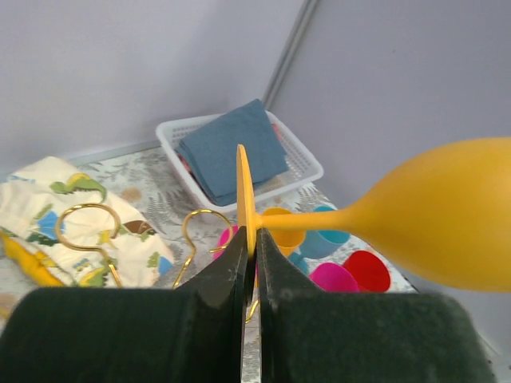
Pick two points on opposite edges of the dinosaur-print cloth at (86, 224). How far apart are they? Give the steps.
Physical span ≈ 19.0 cm
Endpoints: (39, 283), (112, 193)
Span in the image = sqrt((112 - 39)^2 + (283 - 193)^2) = 116 px
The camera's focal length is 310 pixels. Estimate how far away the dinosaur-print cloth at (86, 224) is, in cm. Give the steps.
Distance = focal length * physical span / span in the image = 310 * 19.0 / 116 = 50.8 cm
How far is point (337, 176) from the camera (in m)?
0.91
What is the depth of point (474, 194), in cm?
12.2
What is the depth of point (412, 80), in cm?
68.2
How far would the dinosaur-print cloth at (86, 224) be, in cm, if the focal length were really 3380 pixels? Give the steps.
Distance = focal length * physical span / span in the image = 3380 * 19.0 / 116 = 553.6 cm
